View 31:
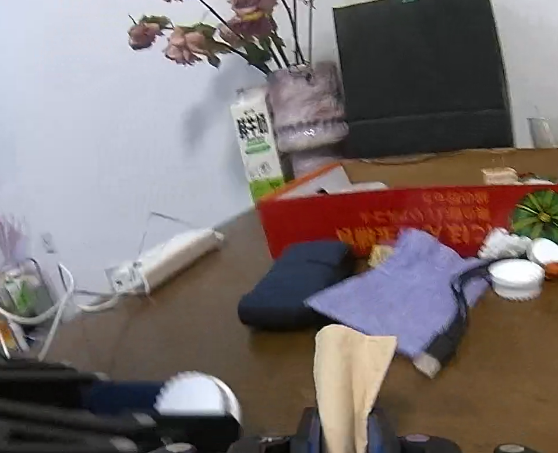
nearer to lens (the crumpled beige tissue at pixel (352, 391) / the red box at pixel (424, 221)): The crumpled beige tissue.
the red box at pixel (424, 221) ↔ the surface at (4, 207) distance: 1.93m.
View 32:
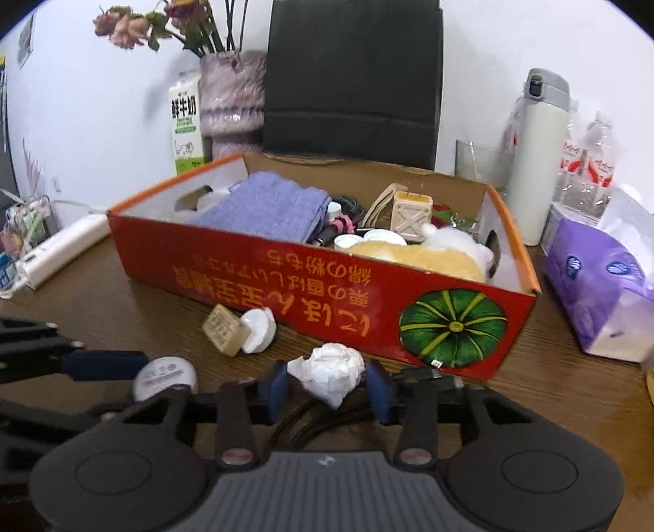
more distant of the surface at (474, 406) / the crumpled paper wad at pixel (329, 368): The crumpled paper wad at pixel (329, 368).
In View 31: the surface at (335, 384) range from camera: 0.13m.
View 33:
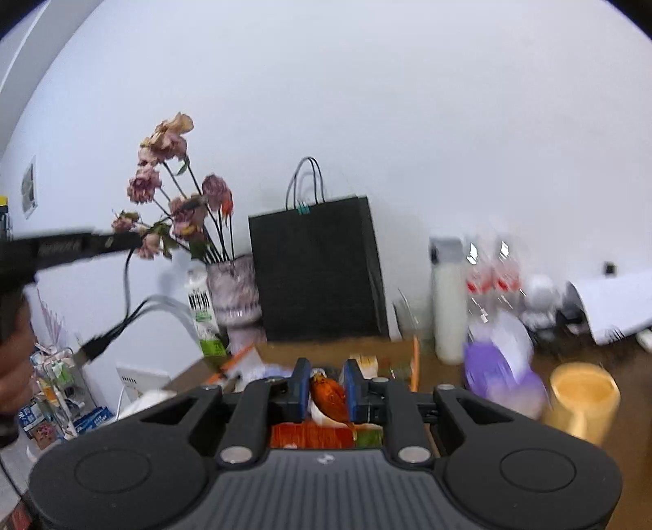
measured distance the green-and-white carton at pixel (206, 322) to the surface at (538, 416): 0.72m.
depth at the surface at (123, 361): 1.09m.
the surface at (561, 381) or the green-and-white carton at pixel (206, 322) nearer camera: The surface at (561, 381).
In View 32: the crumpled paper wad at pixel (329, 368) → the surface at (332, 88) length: 0.37m.
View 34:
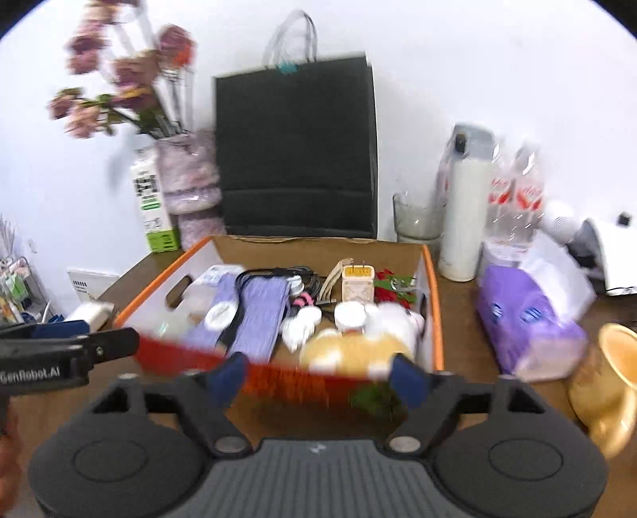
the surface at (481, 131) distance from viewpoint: 0.29m.
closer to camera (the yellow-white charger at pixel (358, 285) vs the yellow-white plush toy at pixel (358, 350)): The yellow-white plush toy.
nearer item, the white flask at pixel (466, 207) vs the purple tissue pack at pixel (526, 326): The purple tissue pack.
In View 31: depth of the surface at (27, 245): 1.66m.
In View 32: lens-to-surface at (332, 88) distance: 0.34m.
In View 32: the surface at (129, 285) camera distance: 0.24m.
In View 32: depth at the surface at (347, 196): 0.35m.
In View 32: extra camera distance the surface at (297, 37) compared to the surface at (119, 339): 0.12m.
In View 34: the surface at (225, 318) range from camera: 0.31m.
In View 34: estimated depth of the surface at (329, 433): 0.23m.
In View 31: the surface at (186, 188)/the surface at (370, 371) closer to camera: The surface at (370, 371).
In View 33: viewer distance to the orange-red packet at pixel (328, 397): 0.12m.
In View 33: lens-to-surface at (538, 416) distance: 0.31m.
